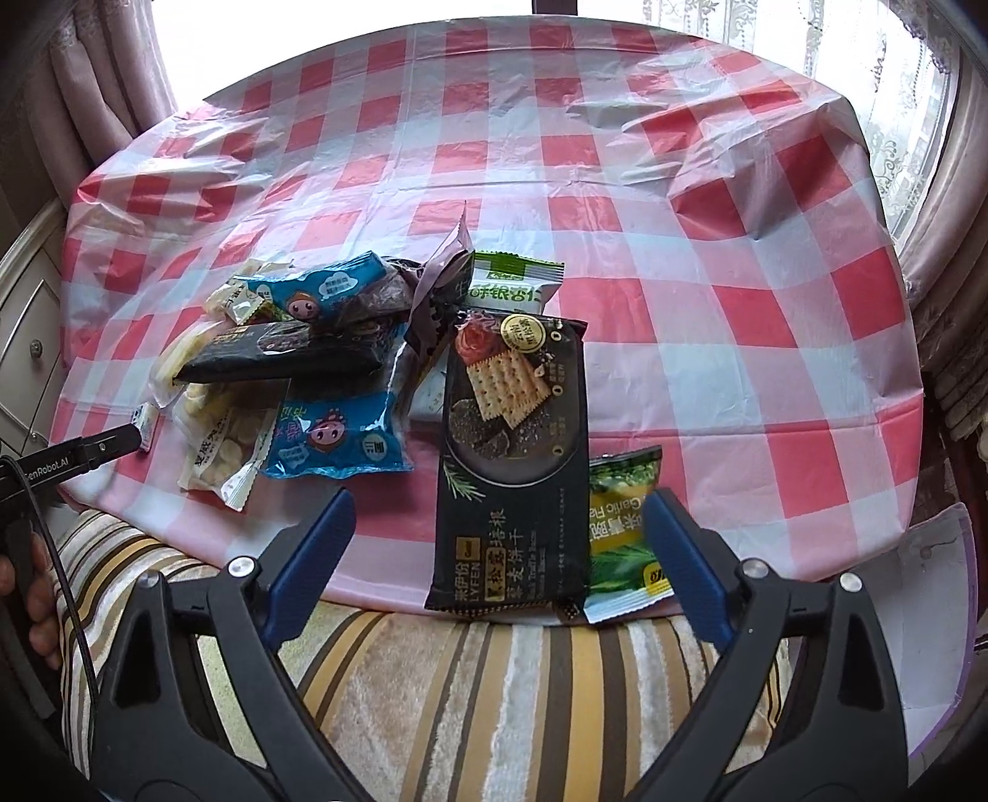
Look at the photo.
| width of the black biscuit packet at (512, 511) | 2 inches |
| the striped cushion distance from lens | 3 inches |
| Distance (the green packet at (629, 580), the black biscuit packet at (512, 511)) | 2 inches |
